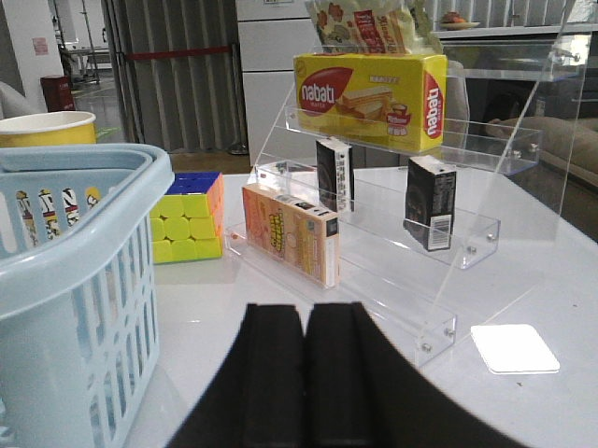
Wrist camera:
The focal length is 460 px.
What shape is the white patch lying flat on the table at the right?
It is four-sided, roughly a square or rectangle.
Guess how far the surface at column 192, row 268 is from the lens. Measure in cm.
56.7 centimeters
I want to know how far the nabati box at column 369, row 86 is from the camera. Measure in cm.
48.6 centimeters
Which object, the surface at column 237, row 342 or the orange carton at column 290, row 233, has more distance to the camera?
the orange carton at column 290, row 233
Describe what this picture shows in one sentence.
A robot gripper's view of a white table holding a pale blue basket, a cube puzzle and a clear tiered stand with several small boxes and snack packaging on it, with cabinets behind.
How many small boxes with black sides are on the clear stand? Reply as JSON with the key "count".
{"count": 2}
